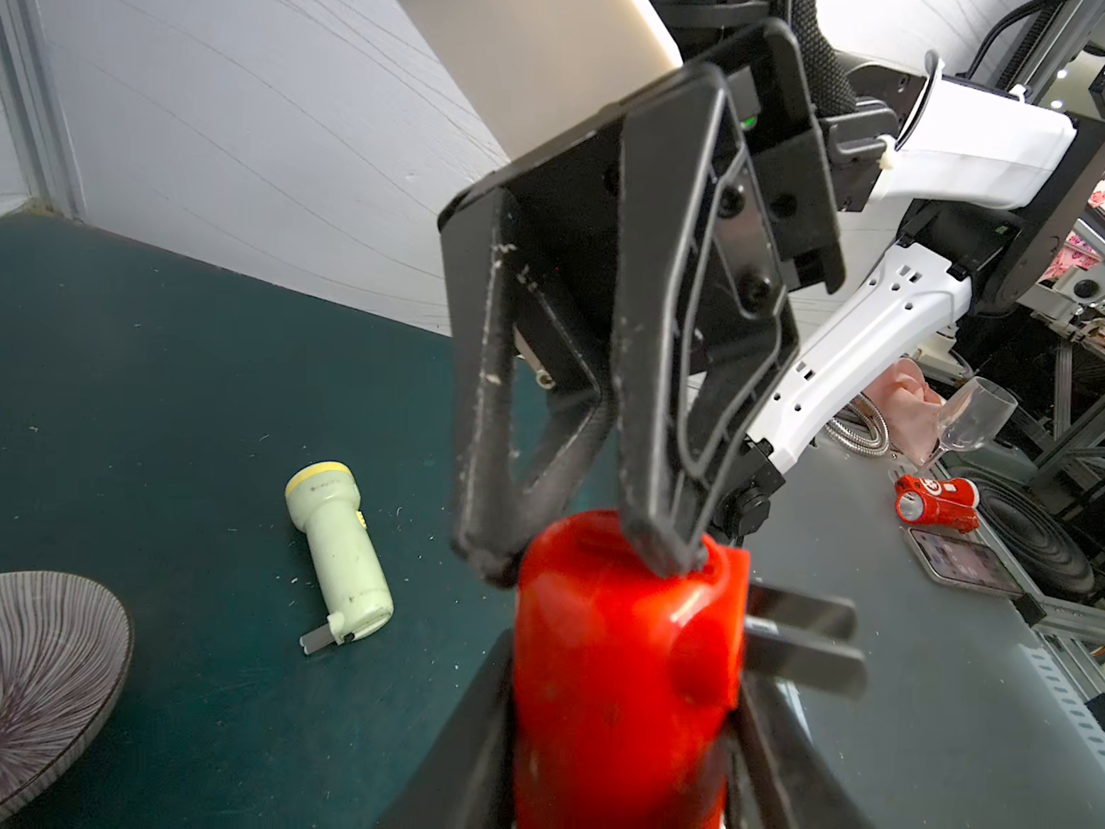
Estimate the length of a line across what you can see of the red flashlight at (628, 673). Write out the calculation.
Physical size ≈ 3.4 cm
Edge pixels: (514, 666), (739, 680)
Size in pixels = √((739 - 514)² + (680 - 666)²) = 225 px
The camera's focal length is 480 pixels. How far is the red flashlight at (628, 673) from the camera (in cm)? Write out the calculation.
Distance = focal length · physical size / size in pixels = 480 · 3.4 / 225 = 7.3 cm
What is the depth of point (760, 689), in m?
0.076
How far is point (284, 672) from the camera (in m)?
0.294
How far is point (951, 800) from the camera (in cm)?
37.8
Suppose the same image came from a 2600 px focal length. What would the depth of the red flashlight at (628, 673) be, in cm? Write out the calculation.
Distance = focal length · physical size / size in pixels = 2600 · 3.4 / 225 = 39.3 cm
